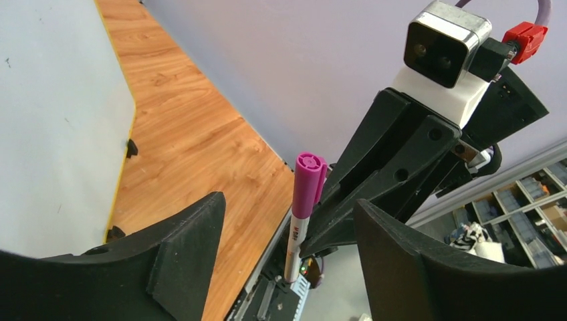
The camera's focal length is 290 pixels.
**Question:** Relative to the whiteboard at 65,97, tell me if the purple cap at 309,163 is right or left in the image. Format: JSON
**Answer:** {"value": "right"}

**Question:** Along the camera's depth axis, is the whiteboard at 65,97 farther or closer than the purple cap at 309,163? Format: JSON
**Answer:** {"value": "farther"}

